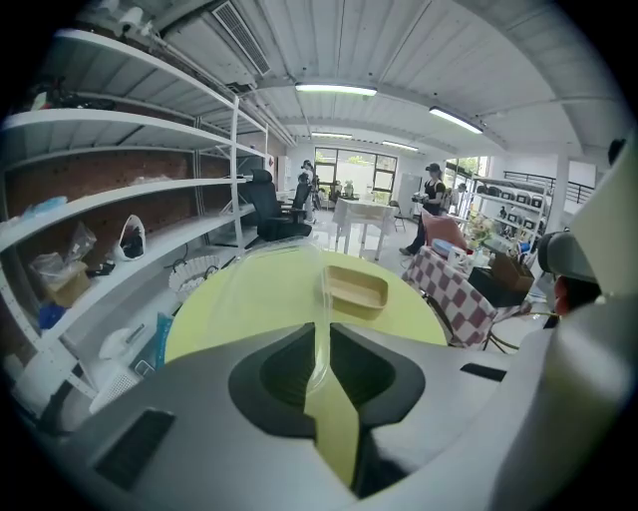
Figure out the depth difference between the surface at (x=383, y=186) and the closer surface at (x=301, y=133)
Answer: Approx. 71 cm.
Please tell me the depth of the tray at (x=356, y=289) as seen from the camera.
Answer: Approx. 38 cm.
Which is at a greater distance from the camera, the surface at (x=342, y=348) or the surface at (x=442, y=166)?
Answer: The surface at (x=442, y=166).
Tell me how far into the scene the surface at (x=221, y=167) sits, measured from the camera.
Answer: Approx. 205 cm.
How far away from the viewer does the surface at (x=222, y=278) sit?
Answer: Approx. 38 cm.
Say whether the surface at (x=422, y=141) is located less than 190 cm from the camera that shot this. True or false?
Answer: False.
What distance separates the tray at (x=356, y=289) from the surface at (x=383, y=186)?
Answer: Approx. 606 cm.
